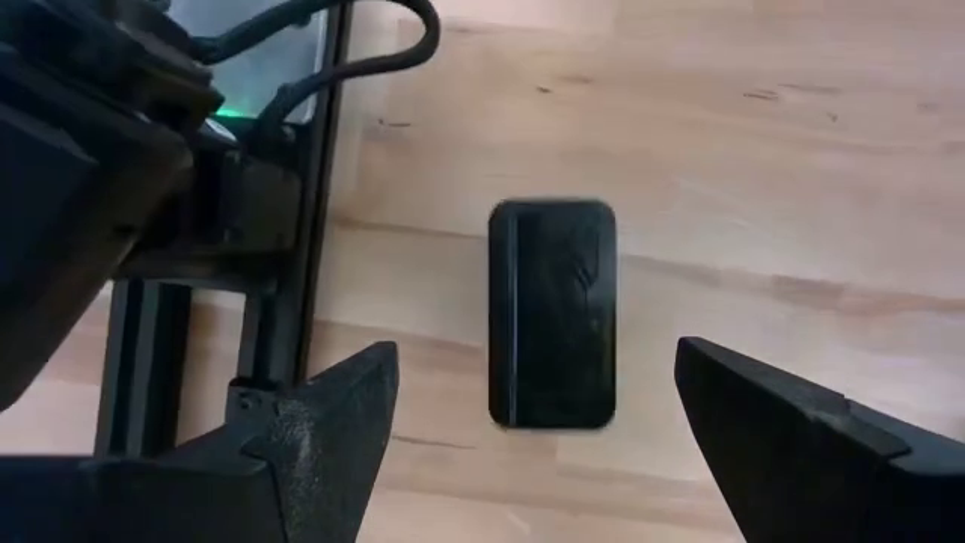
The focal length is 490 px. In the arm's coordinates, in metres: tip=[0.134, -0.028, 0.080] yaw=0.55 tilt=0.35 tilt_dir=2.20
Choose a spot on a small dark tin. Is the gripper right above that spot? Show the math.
Small dark tin: at (554, 314)
Spot straight below the gripper: (528, 353)
Error right in the image ≈ 0.006 m
Error up in the image ≈ 0.010 m
Image right, in the arm's axes = (cos(yaw), sin(yaw)) = (cos(0.55), sin(0.55)) = (0.853, 0.523)
Image up, in the arm's axes = (-sin(yaw), cos(yaw)) = (-0.523, 0.853)
Move = error right · image right + error up · image up = 0.006 · (0.853, 0.523) + 0.010 · (-0.523, 0.853) = (0.000, 0.012) m
New position = tip + move = (0.134, -0.028) + (0.000, 0.012) = (0.134, -0.016) m
Distance to move = √(0.000² + 0.012²) = 0.012 m
Lined up (within 0.02 m)? 0.012 < 0.02, so yes
